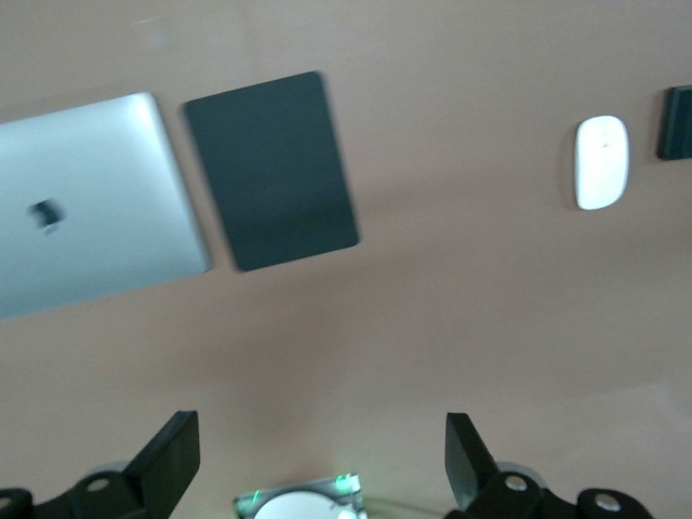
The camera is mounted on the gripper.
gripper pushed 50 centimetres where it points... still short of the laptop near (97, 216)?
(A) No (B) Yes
A

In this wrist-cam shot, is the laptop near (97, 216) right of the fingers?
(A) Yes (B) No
B

